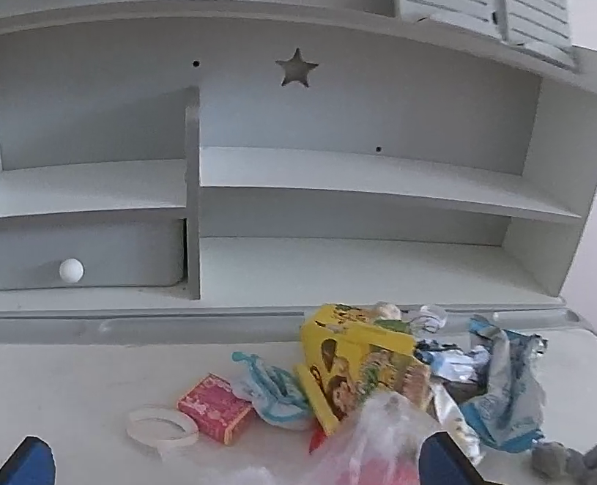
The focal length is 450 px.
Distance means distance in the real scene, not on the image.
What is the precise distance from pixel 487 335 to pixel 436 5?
13.95 inches

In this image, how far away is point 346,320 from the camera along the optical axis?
338 mm

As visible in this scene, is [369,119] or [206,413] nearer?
[206,413]

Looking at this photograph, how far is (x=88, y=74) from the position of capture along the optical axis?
474 mm

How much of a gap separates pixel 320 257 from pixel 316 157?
0.423 ft

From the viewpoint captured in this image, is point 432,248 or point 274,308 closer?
point 274,308

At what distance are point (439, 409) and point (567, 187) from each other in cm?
42.6

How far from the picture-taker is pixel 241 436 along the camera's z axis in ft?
1.041

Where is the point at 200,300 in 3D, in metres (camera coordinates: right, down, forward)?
(-0.103, 0.061, 0.466)

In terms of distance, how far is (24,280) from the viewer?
1.428 feet

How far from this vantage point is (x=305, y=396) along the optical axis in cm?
33.9

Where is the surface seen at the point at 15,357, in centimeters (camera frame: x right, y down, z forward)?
(-26.3, 10.1, 35.3)

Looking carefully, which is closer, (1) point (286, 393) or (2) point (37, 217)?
(1) point (286, 393)

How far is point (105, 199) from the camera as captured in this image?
1.389 ft

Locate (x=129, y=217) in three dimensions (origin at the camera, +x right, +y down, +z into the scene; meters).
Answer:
(-0.161, -0.027, 0.415)

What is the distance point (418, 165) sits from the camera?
1.895 feet

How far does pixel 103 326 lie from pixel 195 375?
117 mm

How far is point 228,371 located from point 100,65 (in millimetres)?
381

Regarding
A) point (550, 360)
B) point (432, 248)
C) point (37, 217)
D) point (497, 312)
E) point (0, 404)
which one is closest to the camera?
point (0, 404)

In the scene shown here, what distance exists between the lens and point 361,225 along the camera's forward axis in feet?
2.100

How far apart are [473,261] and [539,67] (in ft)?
1.024

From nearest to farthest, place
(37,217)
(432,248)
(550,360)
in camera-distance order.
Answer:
1. (37,217)
2. (550,360)
3. (432,248)

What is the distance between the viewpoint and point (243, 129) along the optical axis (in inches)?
21.51
